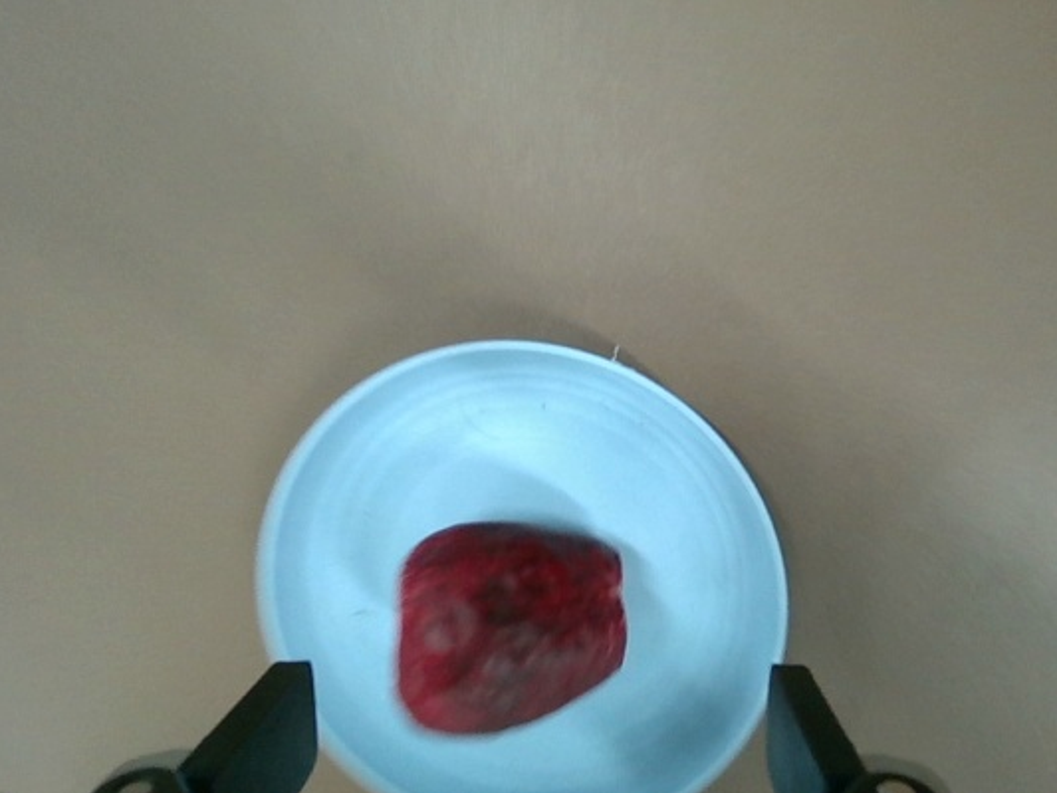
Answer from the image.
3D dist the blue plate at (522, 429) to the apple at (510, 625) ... 80 millimeters
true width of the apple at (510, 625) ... 75 millimeters
